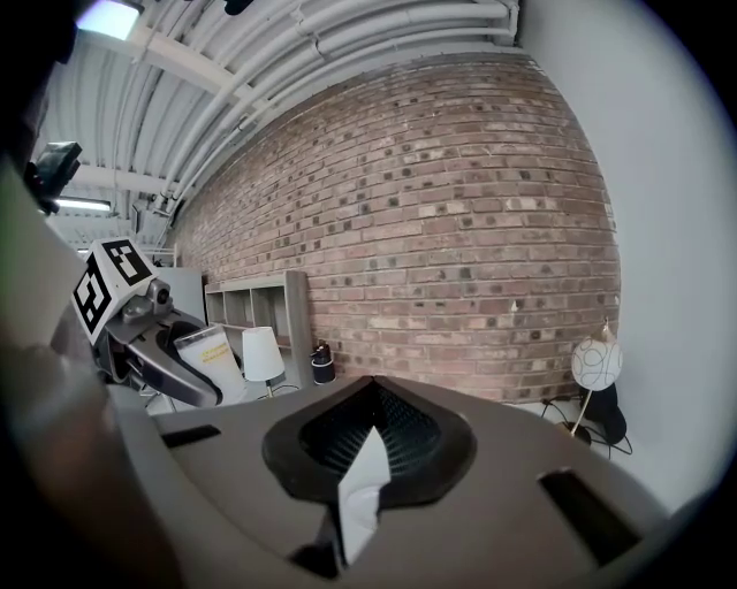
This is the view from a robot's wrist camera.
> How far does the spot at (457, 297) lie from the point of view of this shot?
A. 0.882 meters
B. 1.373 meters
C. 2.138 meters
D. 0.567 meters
D
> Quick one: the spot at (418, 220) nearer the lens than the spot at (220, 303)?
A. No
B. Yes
B
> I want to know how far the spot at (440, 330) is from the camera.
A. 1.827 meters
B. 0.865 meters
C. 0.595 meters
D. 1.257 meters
C
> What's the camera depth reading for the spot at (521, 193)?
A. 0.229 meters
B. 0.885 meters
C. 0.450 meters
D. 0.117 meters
C
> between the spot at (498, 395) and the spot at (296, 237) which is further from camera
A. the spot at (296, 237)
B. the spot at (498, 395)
A
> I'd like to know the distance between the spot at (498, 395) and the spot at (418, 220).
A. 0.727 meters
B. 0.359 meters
A
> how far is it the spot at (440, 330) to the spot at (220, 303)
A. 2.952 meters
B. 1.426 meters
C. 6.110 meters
B
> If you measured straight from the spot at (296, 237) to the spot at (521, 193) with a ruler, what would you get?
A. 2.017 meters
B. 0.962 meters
B
